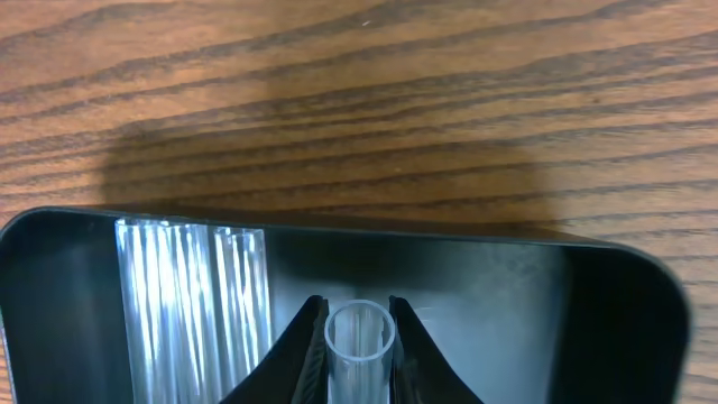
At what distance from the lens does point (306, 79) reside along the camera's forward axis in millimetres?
126

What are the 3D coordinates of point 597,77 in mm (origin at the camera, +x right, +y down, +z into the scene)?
(78, -42, 119)

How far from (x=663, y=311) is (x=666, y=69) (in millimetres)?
79

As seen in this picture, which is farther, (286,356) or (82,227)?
(82,227)

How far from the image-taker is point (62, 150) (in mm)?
143

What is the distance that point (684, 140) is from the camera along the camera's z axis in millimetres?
120

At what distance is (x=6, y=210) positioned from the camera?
15.0cm

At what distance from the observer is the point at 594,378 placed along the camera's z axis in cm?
11.3

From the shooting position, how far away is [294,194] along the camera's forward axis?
0.133 meters

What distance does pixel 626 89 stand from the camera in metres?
0.119

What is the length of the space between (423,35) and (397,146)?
38mm

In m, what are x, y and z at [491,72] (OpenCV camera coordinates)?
(0.044, -0.044, 0.121)

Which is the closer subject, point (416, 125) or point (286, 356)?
point (286, 356)

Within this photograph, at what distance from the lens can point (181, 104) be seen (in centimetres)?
13.3

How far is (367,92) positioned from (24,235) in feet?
0.362

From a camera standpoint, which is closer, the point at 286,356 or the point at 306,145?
the point at 286,356

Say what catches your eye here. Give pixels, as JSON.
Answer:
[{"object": "clear test tube", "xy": [360, 350]}]

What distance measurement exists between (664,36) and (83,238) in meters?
0.199
